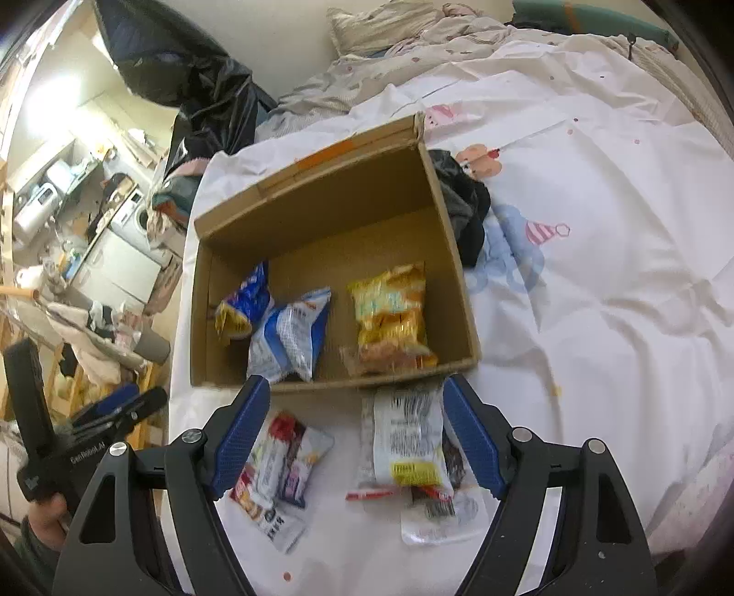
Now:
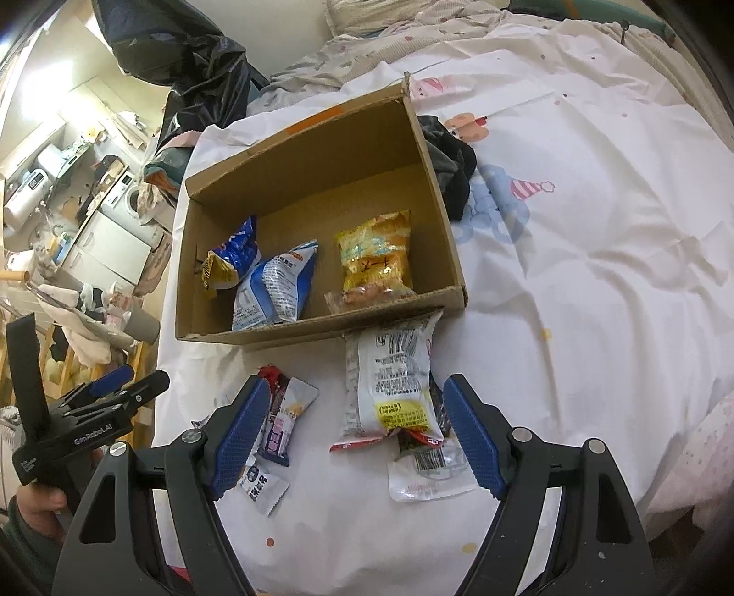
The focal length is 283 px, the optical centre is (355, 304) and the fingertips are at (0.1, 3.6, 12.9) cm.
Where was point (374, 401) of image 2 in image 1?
[389, 460]
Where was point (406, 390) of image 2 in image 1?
[420, 452]
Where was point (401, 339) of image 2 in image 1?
[416, 402]
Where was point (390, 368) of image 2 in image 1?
[404, 430]
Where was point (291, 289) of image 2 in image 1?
[306, 340]
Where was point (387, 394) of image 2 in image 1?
[401, 454]
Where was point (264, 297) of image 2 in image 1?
[278, 348]
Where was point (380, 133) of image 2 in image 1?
[393, 177]
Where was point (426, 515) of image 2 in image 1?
[436, 557]
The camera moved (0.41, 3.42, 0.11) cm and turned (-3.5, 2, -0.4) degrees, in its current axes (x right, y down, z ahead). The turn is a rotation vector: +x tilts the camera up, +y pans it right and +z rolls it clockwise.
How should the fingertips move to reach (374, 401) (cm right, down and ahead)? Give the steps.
Same point in image 1: (389, 460)
Lens distortion: too large to triangulate
Depth by eye: about 18.8 cm
Right of the camera: about 1.3 cm
Down from the camera: about 6.7 cm
Offset = (right, down, depth) - fingertips = (1.3, 6.7, 18.8) - (0.1, 3.6, 12.9) = (1.2, 3.1, 5.9) cm
Is that point where the fingertips would close? no
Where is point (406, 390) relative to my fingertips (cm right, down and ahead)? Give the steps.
Same point in image 1: (420, 452)
Lens distortion: too large to triangulate
Depth by eye: about 17.6 cm
Right of the camera: about 3.3 cm
Down from the camera: about 5.5 cm
Offset = (right, down, depth) - fingertips = (3.3, 5.5, 17.6) - (0.1, 3.6, 12.9) = (3.2, 1.9, 4.7) cm
Is that point where the fingertips would close? no
